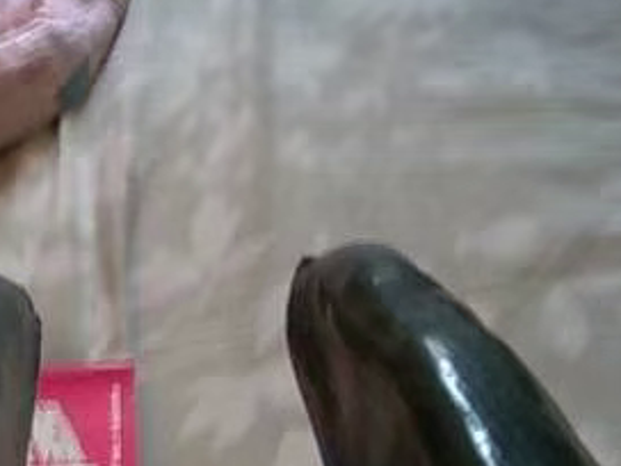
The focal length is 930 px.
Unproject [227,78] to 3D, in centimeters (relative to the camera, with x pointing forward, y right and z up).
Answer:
(52.2, -4.8, 8.6)

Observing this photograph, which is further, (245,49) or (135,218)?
(245,49)

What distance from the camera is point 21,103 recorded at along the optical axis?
0.454 metres

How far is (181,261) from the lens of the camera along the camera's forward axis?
0.411 meters

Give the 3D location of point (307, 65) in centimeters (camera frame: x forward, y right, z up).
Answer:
(53.9, -0.4, 9.5)

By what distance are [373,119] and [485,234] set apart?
0.099 metres

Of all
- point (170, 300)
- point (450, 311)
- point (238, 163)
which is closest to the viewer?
point (450, 311)

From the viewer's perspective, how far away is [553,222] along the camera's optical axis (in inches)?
17.80

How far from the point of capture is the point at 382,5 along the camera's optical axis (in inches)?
23.44

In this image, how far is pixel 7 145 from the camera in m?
0.455

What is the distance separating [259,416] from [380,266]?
0.877ft

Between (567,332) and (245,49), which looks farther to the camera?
(245,49)

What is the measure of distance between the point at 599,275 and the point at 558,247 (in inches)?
0.87

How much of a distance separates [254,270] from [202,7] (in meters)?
0.230

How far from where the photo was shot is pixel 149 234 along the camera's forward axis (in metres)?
0.423

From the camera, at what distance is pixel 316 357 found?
9.6 cm

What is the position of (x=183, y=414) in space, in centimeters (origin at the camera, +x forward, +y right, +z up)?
(34.6, -4.9, -6.9)

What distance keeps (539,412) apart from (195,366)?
30.5 centimetres

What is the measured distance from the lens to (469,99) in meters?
0.526

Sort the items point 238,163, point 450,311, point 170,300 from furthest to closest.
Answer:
point 238,163 > point 170,300 > point 450,311

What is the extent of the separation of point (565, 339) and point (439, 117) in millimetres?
159

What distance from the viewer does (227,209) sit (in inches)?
17.33
